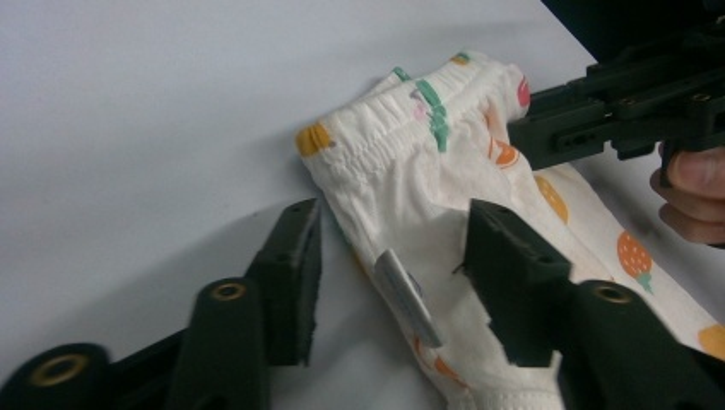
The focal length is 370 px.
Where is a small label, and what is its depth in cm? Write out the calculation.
Pixel: (402, 291)
Opposite edges: (378, 260), (442, 344)
Apparent size = sqrt((442 - 378)**2 + (344 - 260)**2) = 106 px
Real size ~ 2.4 cm
Distance from the camera = focal length * real size / apparent size = 370 * 2.4 / 106 = 8.4 cm
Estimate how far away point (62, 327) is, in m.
0.08
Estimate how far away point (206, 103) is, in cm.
12.3
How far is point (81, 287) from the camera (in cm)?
8.2
